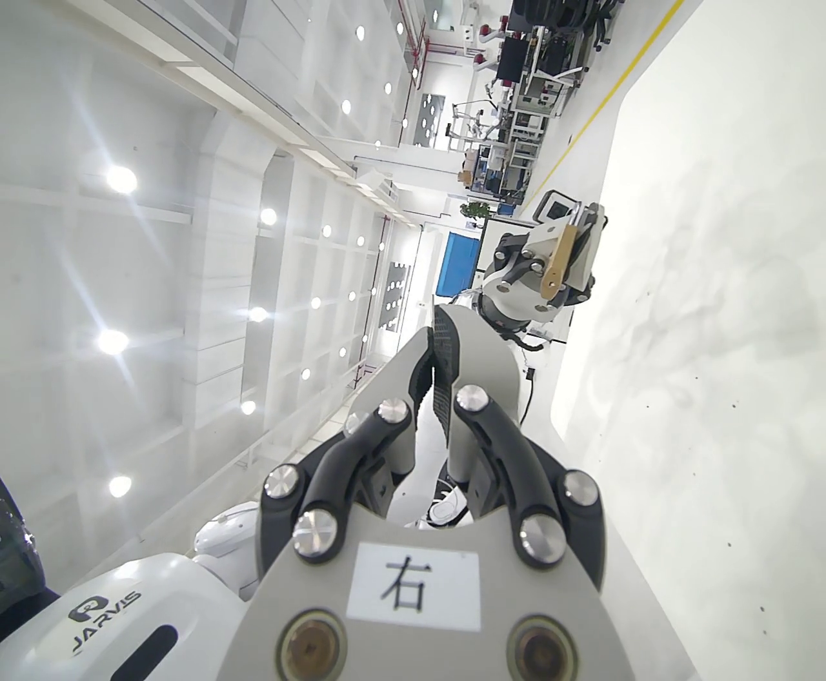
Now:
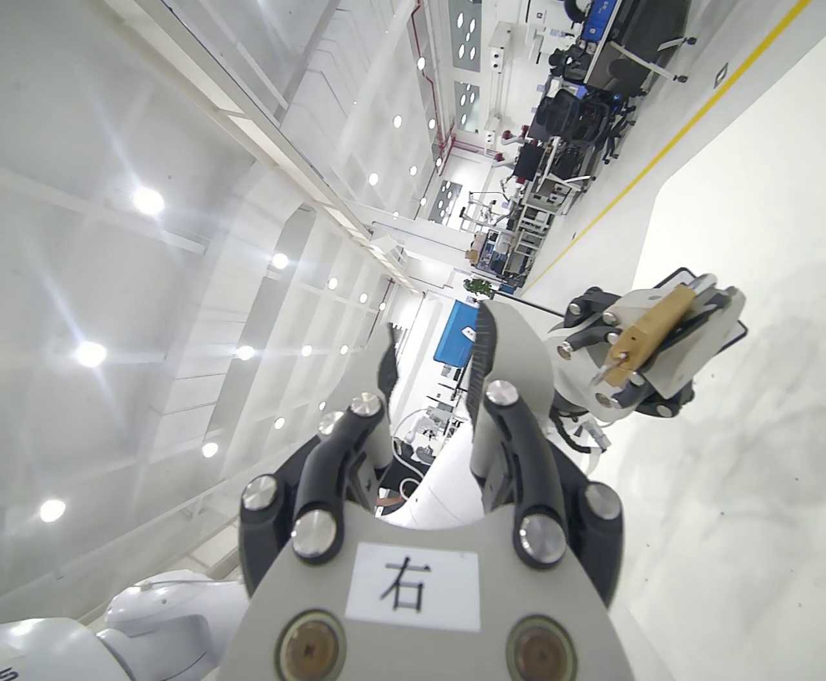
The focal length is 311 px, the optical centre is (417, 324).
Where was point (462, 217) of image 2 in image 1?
[448, 135]
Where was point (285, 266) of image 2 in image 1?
[275, 221]
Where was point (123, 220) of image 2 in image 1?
[104, 206]
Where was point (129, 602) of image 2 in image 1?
[210, 533]
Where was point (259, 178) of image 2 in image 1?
[225, 130]
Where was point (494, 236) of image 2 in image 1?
[486, 151]
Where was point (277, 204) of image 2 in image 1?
[251, 155]
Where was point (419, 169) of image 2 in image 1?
[394, 85]
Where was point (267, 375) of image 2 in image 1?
[283, 332]
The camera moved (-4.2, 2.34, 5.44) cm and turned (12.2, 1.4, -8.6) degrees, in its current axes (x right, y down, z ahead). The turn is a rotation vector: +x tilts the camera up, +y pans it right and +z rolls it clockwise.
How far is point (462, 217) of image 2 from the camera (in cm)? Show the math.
In image 1: (448, 135)
Lens distortion: small
Corrected for the turn = (448, 135) rotated by (-12.2, -1.4, 8.6) degrees = (458, 222)
Parallax in y = 222 - 217 = 5 px, too small to triangulate
Depth by eye ≈ 667.7 cm
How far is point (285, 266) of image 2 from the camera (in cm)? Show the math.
In image 1: (275, 221)
Lens distortion: small
Corrected for the turn = (275, 221) rotated by (-12.2, -1.4, 8.6) degrees = (285, 270)
Parallax in y = 270 - 266 = 4 px, too small to triangulate
Depth by eye ≈ 471.4 cm
